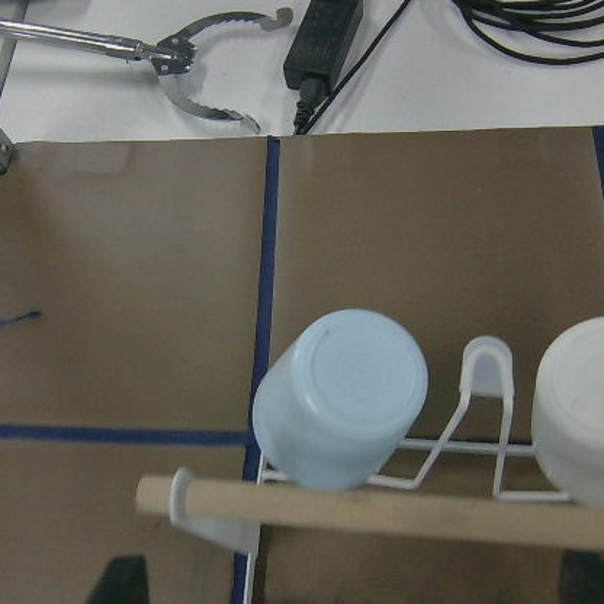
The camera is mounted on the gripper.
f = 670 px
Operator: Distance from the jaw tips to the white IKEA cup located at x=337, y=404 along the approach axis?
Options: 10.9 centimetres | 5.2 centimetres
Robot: 10.9 centimetres
